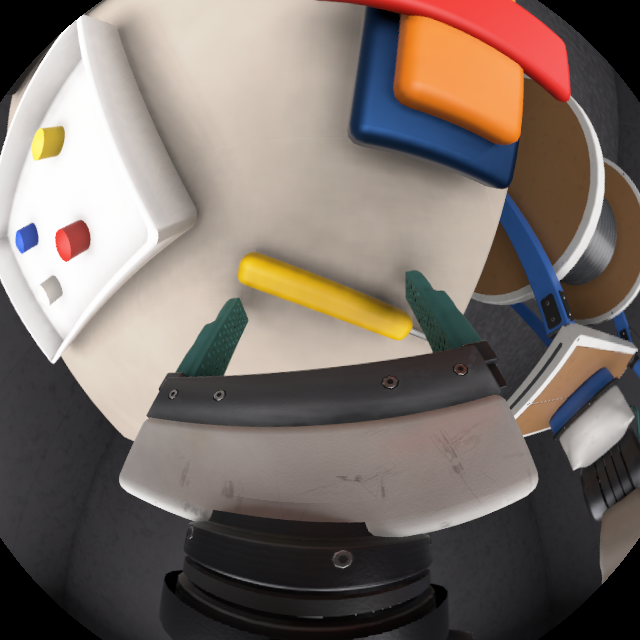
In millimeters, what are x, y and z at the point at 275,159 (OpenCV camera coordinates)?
(-26, -95, 114)

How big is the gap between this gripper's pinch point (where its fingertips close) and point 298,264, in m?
0.027

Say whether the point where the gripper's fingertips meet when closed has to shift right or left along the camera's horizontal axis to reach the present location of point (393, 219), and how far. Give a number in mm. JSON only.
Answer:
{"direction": "right", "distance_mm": 46}

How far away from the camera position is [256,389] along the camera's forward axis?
6.5cm

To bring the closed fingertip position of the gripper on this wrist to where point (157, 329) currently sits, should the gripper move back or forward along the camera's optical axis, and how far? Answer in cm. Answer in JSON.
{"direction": "forward", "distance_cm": 4.0}

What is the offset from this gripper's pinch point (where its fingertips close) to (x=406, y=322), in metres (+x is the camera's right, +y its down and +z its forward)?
(0.060, 0.017, 0.006)

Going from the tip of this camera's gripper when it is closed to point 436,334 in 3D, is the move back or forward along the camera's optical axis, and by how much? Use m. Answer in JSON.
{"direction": "back", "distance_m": 0.054}

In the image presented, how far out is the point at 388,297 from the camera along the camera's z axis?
16.7 cm

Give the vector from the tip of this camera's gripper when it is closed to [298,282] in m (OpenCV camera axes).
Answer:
(-0.014, -0.008, -0.011)

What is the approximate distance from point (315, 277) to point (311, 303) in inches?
0.66

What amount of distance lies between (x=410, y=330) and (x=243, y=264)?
0.124 m

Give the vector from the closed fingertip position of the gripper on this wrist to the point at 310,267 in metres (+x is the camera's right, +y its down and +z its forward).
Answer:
(-0.008, -0.020, 0.003)

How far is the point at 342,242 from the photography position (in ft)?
0.474

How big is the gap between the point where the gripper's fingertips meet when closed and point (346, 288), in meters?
0.017

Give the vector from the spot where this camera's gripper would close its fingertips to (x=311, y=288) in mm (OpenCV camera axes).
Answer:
(-6, -4, -9)

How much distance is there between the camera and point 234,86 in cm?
8.3

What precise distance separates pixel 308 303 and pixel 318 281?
0.015 m

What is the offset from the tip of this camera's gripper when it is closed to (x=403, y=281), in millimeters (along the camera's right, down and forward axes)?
(59, -12, 7)

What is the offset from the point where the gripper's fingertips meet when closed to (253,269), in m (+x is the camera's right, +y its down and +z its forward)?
(-0.042, -0.015, -0.016)

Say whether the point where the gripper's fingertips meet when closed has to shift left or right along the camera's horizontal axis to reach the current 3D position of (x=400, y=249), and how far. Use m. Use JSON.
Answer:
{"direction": "right", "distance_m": 0.053}
